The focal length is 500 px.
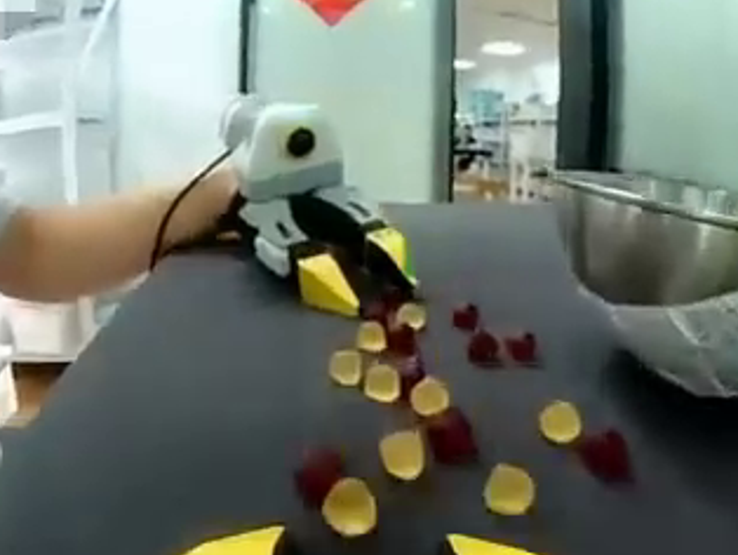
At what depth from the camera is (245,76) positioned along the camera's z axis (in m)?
1.743

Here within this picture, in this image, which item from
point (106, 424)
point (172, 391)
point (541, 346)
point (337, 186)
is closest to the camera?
point (106, 424)

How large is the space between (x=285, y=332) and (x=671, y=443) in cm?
19.2

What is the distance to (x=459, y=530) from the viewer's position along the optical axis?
126mm

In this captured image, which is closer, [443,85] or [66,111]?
[66,111]

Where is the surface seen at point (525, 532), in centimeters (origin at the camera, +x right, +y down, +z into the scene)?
(4.5, 7.2, 12.3)

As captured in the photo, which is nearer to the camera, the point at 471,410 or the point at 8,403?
the point at 471,410

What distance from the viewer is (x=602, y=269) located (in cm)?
18.3

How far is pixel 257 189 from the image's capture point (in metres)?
0.360

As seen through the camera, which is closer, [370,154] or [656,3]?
[656,3]

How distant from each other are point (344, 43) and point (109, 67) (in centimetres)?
101.4

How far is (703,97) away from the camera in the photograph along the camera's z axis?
61.2 centimetres

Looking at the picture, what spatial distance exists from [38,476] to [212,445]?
65 mm

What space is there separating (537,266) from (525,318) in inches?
4.78

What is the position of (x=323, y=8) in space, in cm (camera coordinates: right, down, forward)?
(-16.9, -103.1, 169.2)

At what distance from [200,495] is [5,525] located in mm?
66

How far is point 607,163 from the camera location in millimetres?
886

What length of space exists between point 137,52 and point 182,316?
1.974 meters

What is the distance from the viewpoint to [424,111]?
180.9cm

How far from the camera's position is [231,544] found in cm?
9.4

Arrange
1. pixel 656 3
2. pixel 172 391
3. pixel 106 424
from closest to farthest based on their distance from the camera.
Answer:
pixel 106 424
pixel 172 391
pixel 656 3

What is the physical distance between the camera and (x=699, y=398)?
19.1 cm

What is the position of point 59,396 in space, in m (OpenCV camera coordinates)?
(-0.135, 0.051, 0.182)
